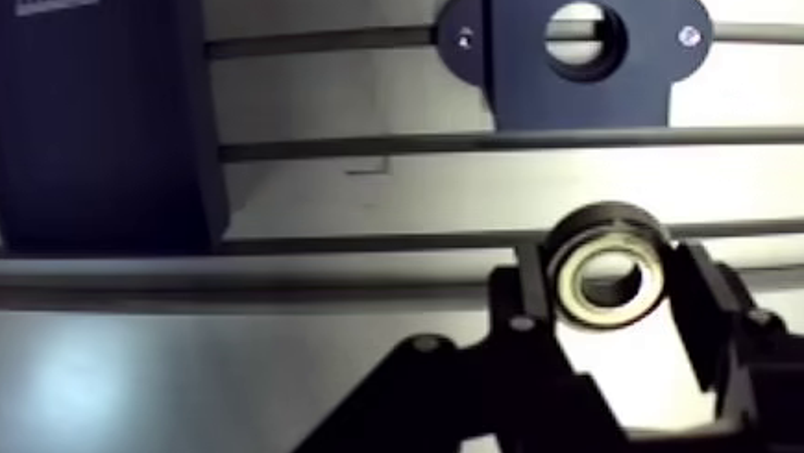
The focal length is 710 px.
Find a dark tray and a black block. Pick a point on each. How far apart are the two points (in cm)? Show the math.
Dark tray: at (91, 87), depth ≈ 29.7 cm
Black block: at (522, 71), depth ≈ 28.3 cm
Gap across the image ≈ 20.2 cm
Depth gap = 29.7 - 28.3 = 1.4 cm
Distance = sqrt(gap across the image^2 + depth gap^2) = sqrt(20.2^2 + 1.4^2) = 20.2 cm
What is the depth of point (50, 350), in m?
0.35
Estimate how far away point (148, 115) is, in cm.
30.3
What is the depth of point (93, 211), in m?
0.32
